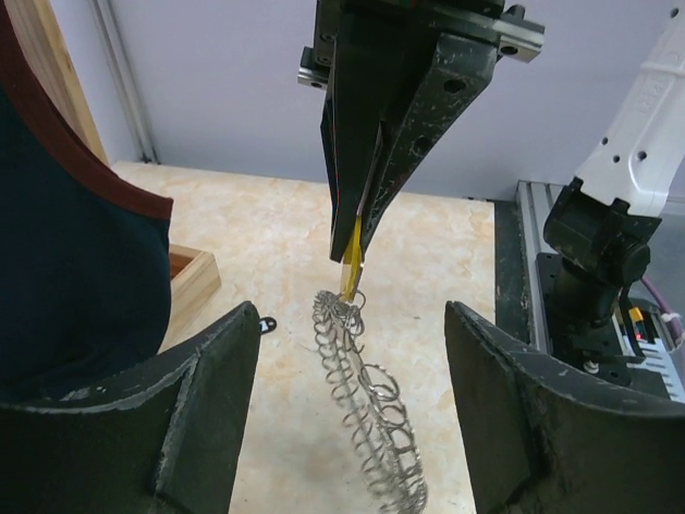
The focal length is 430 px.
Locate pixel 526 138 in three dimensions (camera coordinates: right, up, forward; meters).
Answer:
(0.297, 0.191, 0.679)

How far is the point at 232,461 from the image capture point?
115 millimetres

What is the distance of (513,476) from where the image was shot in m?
0.084

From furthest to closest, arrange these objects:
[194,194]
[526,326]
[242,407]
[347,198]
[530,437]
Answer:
1. [194,194]
2. [526,326]
3. [347,198]
4. [242,407]
5. [530,437]

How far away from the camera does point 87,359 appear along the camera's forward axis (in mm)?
346

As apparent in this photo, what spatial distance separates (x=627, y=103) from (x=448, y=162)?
1.290 feet

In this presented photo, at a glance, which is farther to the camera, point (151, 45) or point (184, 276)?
point (151, 45)

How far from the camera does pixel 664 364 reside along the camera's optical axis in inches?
16.14

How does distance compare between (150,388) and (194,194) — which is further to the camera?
(194,194)

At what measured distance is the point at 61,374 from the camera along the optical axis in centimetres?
33.8

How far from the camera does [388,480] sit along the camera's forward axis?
0.331m

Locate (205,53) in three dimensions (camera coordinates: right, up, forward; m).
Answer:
(-0.239, 0.354, 0.740)

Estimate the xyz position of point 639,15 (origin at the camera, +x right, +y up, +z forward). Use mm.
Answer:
(391, 318, 548)

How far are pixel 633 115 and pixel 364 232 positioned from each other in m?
0.288

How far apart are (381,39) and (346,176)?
6.1 cm

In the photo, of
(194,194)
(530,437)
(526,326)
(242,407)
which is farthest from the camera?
(194,194)

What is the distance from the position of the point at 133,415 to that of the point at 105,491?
0.011 meters

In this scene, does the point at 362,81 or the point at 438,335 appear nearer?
the point at 362,81

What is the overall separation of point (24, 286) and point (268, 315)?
0.242 m

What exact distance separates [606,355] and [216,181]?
633 mm

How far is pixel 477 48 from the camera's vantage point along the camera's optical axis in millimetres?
136

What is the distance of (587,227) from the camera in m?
0.378

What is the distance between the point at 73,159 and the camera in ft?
0.878
